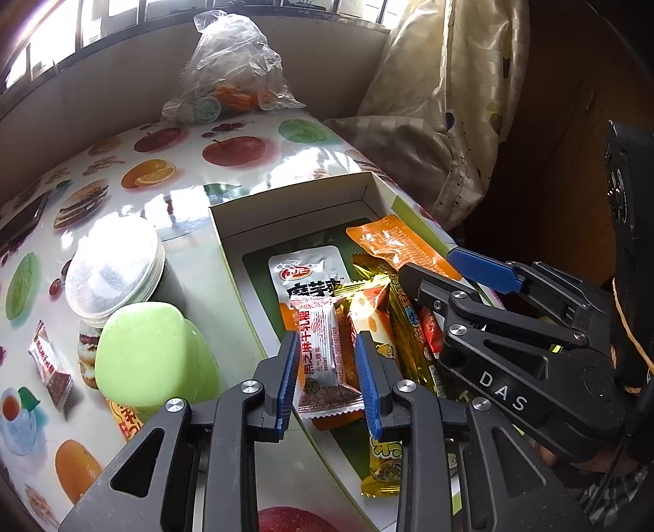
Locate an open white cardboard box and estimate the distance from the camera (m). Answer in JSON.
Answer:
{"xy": [286, 205], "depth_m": 0.196}

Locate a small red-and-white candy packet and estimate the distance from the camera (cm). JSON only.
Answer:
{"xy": [323, 348], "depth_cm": 12.8}

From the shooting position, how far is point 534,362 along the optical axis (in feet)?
0.20

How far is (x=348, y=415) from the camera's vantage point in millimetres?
119

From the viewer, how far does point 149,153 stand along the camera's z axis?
0.855 ft

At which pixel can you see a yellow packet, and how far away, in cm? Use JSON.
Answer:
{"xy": [382, 467], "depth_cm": 10.0}

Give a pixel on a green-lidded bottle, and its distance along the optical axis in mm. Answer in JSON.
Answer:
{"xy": [147, 352], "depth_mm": 77}

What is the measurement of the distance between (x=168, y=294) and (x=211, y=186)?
148mm

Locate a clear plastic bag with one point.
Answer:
(233, 70)

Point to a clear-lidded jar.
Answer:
(115, 274)

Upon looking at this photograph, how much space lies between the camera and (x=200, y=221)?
7.87 inches

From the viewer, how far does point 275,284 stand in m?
0.17

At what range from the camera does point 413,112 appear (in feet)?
1.63

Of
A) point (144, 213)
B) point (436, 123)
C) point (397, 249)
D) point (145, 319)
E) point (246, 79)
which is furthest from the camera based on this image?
point (436, 123)

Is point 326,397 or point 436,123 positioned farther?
point 436,123

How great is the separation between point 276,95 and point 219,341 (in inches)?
13.66

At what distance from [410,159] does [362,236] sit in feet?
1.36

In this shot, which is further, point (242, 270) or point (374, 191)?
point (374, 191)

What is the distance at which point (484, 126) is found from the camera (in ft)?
1.31

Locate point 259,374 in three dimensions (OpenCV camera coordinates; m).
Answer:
(-0.025, 0.037, 0.087)

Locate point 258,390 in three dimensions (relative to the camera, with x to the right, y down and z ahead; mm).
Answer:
(-22, 38, 75)

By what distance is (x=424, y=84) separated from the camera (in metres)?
0.46

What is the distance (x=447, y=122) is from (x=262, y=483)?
60.6cm
